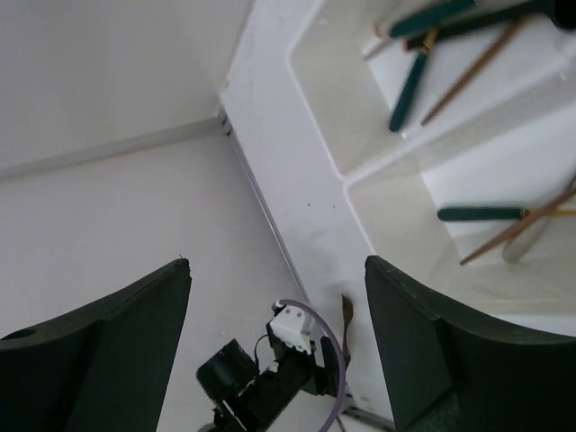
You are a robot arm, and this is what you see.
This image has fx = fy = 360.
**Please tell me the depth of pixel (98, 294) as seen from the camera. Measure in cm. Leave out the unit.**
67.6

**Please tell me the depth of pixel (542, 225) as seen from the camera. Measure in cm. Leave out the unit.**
28.0

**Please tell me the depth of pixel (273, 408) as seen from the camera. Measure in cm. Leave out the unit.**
46.6

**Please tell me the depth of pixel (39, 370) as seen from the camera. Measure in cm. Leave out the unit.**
6.0

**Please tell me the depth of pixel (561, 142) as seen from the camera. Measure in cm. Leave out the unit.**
25.1

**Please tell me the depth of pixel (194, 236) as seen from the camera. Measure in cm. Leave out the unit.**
78.5

